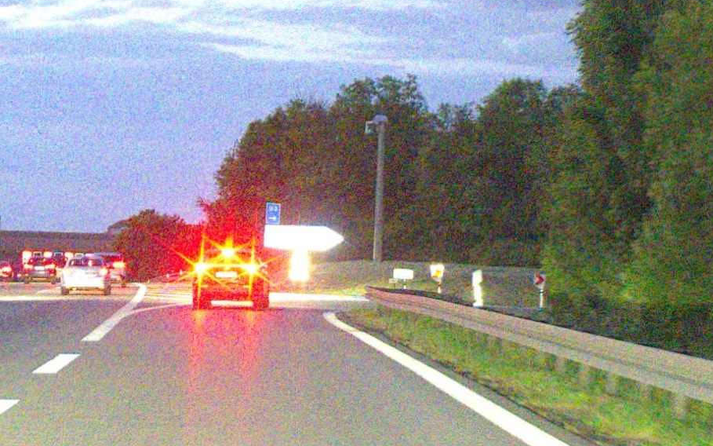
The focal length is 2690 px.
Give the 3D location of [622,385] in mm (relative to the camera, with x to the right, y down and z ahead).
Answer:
(2749, 1671, 27850)

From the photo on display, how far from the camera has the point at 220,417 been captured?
23.8 meters

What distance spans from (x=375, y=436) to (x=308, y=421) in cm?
164

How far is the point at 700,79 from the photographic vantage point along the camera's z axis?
129ft

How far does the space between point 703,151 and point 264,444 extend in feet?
66.0

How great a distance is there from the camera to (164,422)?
75.3 ft

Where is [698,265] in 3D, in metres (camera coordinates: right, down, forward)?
(4.81, 0.59, 38.03)

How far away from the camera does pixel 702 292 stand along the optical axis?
123ft

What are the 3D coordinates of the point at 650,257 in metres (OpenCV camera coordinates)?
(4.73, 0.55, 43.44)

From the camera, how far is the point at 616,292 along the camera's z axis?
4478 cm

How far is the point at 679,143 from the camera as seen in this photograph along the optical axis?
41249 millimetres

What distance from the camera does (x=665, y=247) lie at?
38097 mm

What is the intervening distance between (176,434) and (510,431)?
2763 millimetres

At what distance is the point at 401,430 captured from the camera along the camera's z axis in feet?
72.7

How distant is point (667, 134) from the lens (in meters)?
42.9
